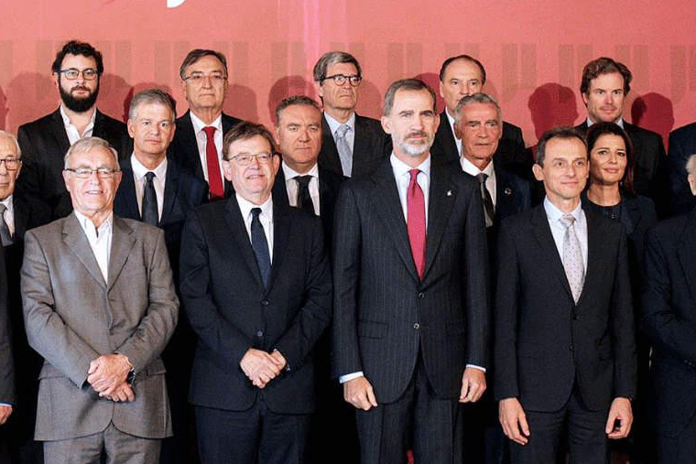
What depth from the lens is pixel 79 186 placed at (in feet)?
11.8

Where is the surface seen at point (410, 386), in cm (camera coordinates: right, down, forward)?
(19, 47, 364)

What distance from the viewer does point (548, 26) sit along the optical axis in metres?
5.64

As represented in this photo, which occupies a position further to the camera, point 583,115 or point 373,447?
point 583,115

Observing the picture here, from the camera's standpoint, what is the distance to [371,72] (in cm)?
554

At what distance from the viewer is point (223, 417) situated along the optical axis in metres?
3.64

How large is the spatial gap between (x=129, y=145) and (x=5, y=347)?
3.62ft

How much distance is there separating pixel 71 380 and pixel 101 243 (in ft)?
1.38

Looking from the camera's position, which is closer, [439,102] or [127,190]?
[127,190]

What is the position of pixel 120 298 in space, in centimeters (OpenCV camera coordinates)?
(-68, 20, 360)

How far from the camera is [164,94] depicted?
408cm

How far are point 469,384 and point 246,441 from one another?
2.29ft

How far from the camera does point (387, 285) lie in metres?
3.66

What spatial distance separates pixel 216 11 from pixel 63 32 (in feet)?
2.29

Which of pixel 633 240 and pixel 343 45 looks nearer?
pixel 633 240

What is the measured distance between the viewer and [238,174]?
146 inches

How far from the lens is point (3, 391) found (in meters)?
3.59

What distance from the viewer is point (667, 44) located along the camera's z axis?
18.6 ft

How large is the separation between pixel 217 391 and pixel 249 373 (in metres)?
0.14

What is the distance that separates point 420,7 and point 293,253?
2.23m

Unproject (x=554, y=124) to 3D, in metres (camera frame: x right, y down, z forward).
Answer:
(0.96, -0.50, 5.63)
